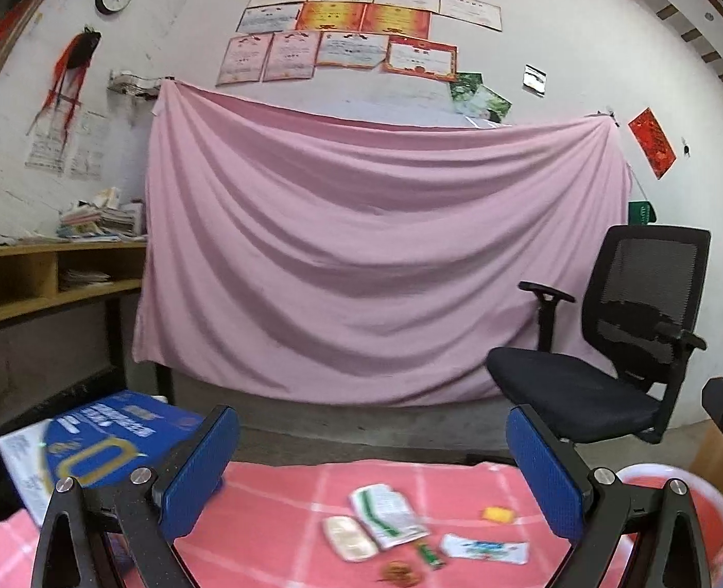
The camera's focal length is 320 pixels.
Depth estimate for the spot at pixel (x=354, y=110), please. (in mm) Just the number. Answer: 998
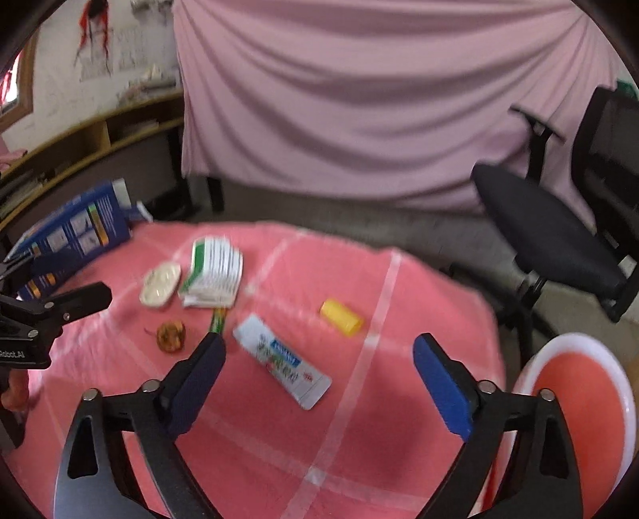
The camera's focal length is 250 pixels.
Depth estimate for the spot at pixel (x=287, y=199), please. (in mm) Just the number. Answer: 1155
